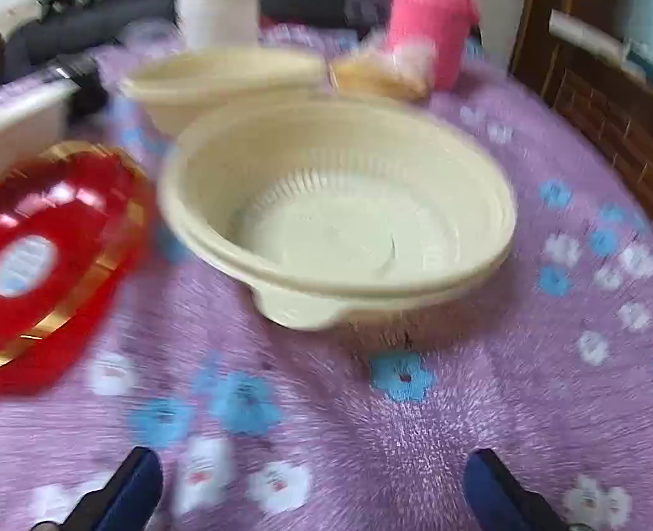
Input: The surface at (514,96) and the gold-rimmed red plate at (28,259): which of them is farther from the lens?
Output: surface at (514,96)
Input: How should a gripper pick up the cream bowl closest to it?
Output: Grip it gently by the rim or the small tab at the front and lift it level.
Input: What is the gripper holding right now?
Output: Nothing, its jaws are open and empty.
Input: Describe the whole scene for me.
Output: Cream plastic bowls sit on a fuzzy purple cloth patterned with blue and white flowers. A shiny red dish with a gold band is on the left, and a pink container and a white one stand at the back. The picture is somewhat blurry, and two dark gripper tips show at the bottom.
